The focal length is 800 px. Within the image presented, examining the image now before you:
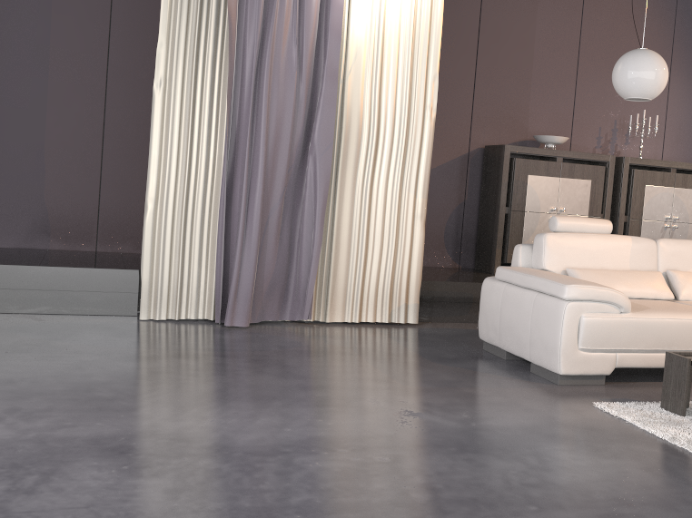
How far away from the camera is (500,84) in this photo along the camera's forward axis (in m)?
6.90

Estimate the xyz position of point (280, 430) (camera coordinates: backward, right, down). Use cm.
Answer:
(-308, -25, 65)

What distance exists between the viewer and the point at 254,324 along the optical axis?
17.2 feet

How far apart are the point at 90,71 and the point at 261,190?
1893 millimetres

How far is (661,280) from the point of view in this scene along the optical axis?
4.87m

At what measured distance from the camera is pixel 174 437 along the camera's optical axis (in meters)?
2.91

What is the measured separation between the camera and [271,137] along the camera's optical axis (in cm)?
503

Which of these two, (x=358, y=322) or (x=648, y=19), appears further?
(x=648, y=19)

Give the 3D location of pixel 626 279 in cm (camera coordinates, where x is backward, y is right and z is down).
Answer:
(-477, 167, 12)

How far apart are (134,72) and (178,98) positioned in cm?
121

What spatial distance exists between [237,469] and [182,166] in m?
2.81

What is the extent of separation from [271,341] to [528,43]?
3.82 m

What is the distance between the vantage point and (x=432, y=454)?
2.93m

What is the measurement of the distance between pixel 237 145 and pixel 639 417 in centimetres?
284

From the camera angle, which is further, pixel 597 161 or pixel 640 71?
pixel 597 161

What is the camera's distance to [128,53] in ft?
19.6

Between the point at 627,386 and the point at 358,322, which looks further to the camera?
the point at 358,322

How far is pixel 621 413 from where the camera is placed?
3.66 m

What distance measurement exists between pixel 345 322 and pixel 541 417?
223 centimetres

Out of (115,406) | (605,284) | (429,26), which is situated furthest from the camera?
(429,26)

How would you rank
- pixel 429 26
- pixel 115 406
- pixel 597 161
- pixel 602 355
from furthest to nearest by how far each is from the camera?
pixel 597 161 > pixel 429 26 > pixel 602 355 > pixel 115 406

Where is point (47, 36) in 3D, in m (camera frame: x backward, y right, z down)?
(-5.80, -2.16, -1.61)

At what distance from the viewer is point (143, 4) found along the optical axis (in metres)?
5.97
